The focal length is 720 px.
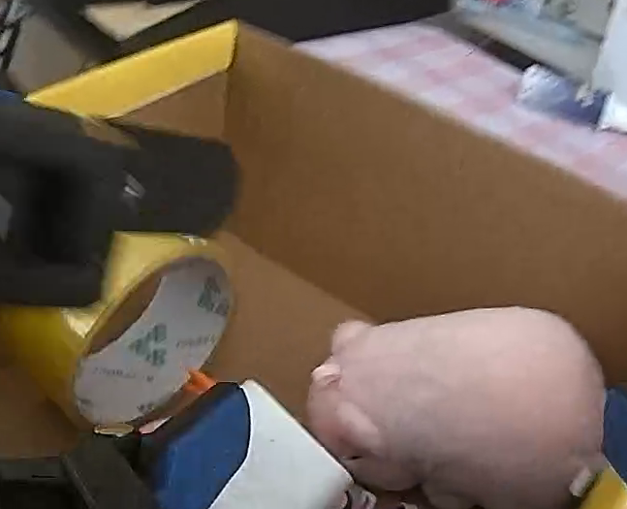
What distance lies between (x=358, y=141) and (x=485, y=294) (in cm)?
8.5

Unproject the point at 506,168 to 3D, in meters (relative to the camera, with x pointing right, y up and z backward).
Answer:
(0.073, 0.033, -0.269)

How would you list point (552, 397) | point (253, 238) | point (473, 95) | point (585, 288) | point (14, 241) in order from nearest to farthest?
point (14, 241), point (552, 397), point (585, 288), point (253, 238), point (473, 95)

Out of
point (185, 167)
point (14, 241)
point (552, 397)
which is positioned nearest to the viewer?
point (14, 241)

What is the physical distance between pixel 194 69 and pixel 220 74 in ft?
0.06

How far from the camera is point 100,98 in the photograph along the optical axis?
0.28 m

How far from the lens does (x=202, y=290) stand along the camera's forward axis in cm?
28.8

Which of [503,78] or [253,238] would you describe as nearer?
[253,238]

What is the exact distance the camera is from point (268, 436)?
202 mm

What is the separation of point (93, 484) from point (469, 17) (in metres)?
0.71

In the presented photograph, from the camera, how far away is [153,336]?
0.963ft

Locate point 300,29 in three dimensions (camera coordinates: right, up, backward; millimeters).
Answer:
(-14, 196, -615)

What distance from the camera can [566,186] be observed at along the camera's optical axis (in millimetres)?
256

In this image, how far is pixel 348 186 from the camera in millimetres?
324

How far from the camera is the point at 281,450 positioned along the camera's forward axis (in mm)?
201

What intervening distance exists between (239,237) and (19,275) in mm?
302

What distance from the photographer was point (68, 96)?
0.27 metres

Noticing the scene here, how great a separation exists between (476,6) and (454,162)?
1.640 feet

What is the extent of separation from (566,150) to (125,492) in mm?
492

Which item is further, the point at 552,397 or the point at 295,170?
the point at 295,170

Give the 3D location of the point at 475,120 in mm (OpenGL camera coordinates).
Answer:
(122, 102, -535)

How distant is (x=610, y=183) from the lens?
485 mm

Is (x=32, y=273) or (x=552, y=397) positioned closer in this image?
(x=32, y=273)
